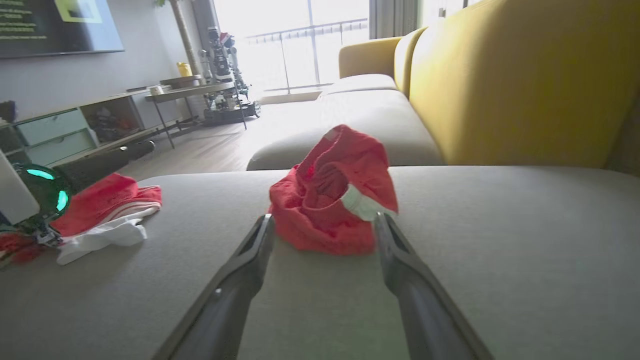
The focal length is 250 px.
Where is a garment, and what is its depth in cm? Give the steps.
Position in the image: (334, 190)
Endpoints: (294, 245), (386, 156)
Span in pixels = sqrt((386 - 294)**2 + (245 - 156)**2) = 128 px
Actual span ~ 14.4 cm
Distance = focal length * actual span / span in pixels = 250 * 14.4 / 128 = 28.1 cm
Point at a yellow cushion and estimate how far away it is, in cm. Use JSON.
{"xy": [405, 46], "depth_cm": 153.8}
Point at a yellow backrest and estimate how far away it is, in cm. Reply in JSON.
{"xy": [525, 65], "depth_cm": 43.1}
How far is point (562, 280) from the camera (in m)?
0.20
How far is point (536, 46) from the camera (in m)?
0.41
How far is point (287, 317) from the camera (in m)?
0.21
